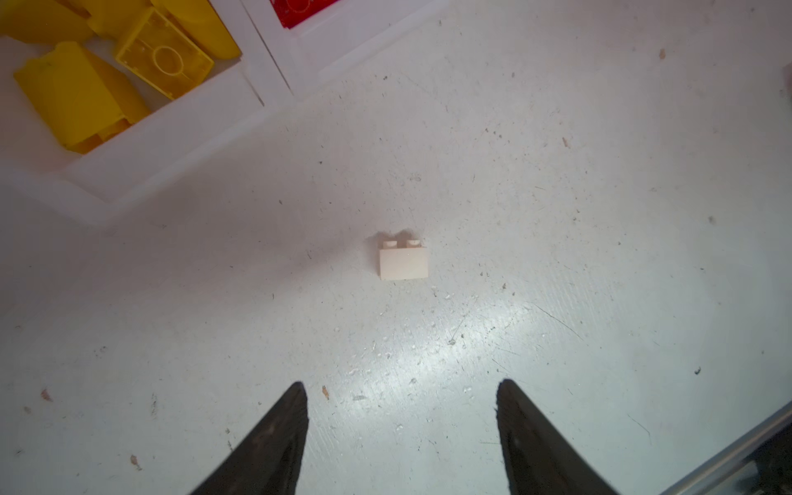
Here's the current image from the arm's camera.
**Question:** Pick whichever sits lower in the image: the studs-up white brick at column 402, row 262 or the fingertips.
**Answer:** the fingertips

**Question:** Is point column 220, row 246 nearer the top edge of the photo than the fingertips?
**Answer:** yes

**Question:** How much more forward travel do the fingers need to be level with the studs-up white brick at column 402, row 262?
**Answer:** about 9.6 centimetres

